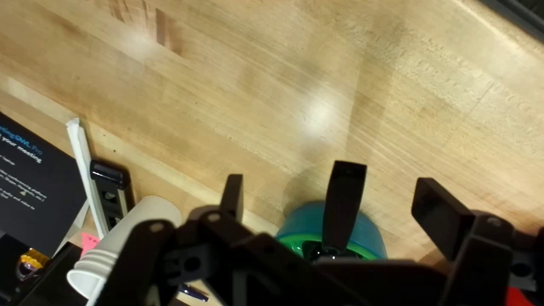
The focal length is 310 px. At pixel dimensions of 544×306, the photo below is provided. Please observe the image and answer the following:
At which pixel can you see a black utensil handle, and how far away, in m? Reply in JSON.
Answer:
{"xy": [345, 199], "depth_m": 0.185}

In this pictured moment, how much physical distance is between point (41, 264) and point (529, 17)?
9.500 feet

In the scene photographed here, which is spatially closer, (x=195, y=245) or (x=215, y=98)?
(x=195, y=245)

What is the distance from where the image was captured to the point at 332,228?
213 mm

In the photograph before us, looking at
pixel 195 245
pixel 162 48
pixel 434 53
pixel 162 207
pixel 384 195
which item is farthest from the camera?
pixel 162 207

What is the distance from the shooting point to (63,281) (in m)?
2.060

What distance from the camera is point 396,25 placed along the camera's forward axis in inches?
7.54

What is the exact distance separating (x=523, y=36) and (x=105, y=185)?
40.9 cm

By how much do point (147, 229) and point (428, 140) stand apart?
0.207 metres

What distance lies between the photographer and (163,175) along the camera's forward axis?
0.354 metres

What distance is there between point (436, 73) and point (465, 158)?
74mm

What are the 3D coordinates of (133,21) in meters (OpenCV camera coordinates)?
(-0.107, -0.102, 0.240)

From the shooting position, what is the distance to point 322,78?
0.226m

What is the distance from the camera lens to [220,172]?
322 mm

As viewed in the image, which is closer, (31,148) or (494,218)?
(494,218)

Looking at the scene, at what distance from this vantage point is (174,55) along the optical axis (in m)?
0.249

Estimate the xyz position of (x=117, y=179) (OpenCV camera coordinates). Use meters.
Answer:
(-0.181, 0.032, 0.365)

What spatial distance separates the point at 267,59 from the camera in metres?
0.230
